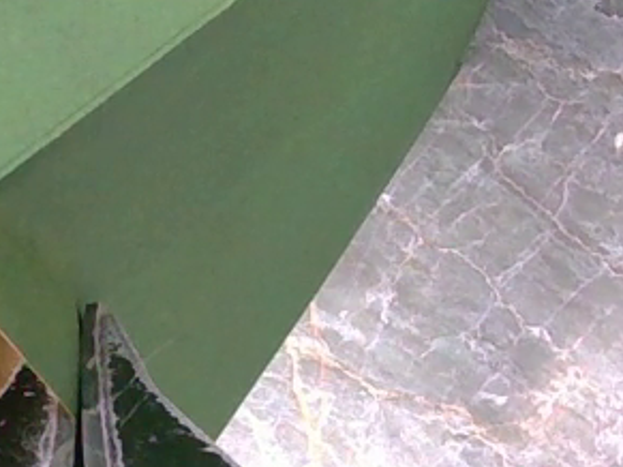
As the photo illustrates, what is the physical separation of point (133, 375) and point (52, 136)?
0.101 ft

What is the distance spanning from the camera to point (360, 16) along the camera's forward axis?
0.629ft

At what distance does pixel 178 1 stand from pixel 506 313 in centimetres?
24.0

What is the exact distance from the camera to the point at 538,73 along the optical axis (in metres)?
0.344

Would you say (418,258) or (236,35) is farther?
(418,258)

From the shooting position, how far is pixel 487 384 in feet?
1.133

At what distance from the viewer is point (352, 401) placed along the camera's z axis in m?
0.353

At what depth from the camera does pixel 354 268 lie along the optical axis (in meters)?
0.353

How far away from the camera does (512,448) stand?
0.344 metres

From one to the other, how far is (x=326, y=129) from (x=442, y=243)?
0.515 feet

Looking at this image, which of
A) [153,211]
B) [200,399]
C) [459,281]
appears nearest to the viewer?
[153,211]

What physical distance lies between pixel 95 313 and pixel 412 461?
0.239 metres

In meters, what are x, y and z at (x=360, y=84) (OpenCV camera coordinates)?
(0.010, -0.033, 0.212)

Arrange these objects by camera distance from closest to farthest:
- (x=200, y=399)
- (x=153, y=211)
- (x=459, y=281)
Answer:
(x=153, y=211), (x=200, y=399), (x=459, y=281)

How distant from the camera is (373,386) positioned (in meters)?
0.352

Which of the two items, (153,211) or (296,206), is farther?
(296,206)

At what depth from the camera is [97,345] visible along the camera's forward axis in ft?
0.395

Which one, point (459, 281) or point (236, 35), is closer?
point (236, 35)

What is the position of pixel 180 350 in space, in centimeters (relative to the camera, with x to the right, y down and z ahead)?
(-2.4, 2.1, 16.9)

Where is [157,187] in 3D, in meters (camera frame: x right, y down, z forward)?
(-0.022, -0.007, 0.132)

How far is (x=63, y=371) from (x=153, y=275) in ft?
0.105

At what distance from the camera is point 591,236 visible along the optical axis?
341mm

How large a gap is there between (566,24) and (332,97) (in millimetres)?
174
